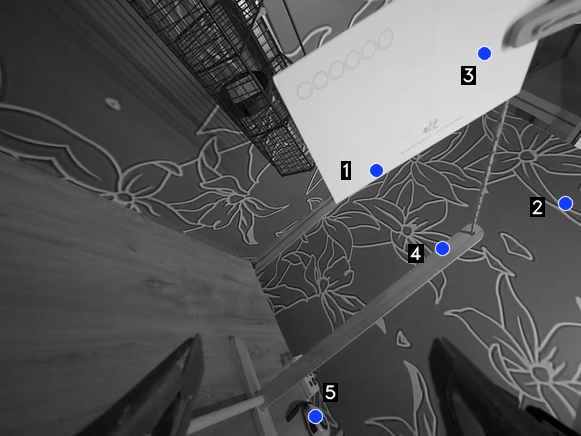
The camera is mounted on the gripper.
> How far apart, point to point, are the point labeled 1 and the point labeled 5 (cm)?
54.7 centimetres
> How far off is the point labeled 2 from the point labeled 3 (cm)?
72.8 centimetres
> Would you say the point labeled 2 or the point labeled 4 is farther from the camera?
the point labeled 2
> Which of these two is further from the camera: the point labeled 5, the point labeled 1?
the point labeled 5
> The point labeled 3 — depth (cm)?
11.9 centimetres
